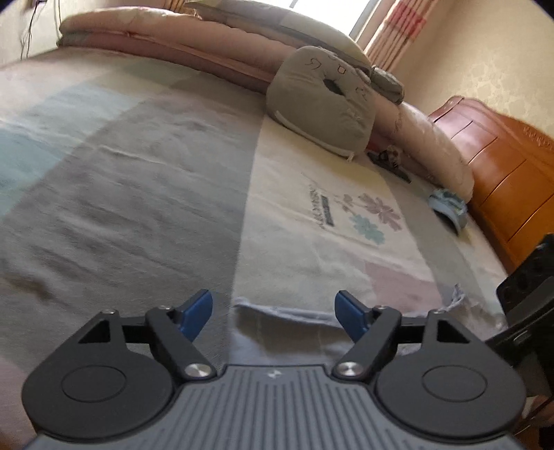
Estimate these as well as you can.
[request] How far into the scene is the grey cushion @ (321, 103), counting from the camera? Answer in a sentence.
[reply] The range from the camera to the grey cushion @ (321, 103) is 57.5 cm.
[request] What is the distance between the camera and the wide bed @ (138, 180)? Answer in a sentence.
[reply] The estimated depth of the wide bed @ (138, 180) from the camera is 25.1 cm.
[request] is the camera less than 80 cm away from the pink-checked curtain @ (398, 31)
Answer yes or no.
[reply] No.
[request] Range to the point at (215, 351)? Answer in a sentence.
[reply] The camera is separated from the point at (215, 351) by 17.0 cm.
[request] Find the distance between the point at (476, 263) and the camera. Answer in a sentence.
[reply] The distance from the camera to the point at (476, 263) is 58.8 cm.
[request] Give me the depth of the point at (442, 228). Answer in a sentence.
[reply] The point at (442, 228) has a depth from the camera of 61.8 cm.
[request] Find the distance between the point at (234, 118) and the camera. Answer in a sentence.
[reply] In camera coordinates, the point at (234, 118) has a depth of 48.7 cm.
